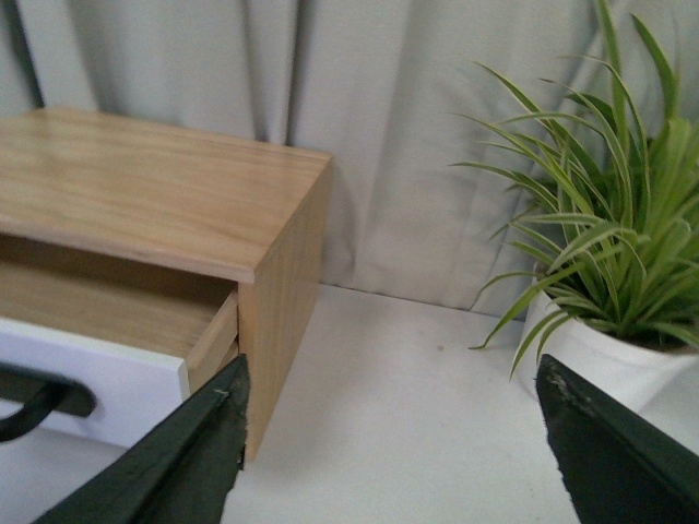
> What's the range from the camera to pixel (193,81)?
Approx. 48.8 cm
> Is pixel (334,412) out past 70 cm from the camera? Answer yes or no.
No
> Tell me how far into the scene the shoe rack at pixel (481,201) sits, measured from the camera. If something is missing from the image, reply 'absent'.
absent
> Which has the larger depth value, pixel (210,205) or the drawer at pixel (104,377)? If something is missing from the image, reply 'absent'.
Pixel (210,205)
